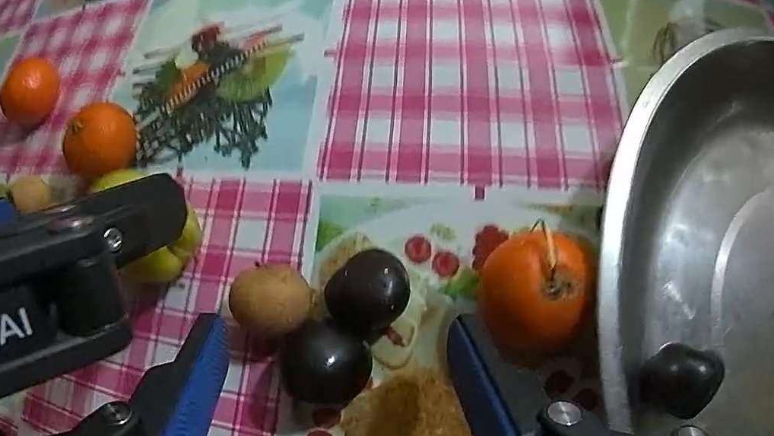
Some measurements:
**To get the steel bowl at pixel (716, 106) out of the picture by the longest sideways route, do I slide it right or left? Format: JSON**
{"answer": "left"}

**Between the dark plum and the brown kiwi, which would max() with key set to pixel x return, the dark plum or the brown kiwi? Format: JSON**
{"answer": "the dark plum"}

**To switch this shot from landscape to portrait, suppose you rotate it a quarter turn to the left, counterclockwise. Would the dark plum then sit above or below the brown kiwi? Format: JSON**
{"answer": "above"}

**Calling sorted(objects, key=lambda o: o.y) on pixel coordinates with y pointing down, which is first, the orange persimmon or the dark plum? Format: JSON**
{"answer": "the orange persimmon"}

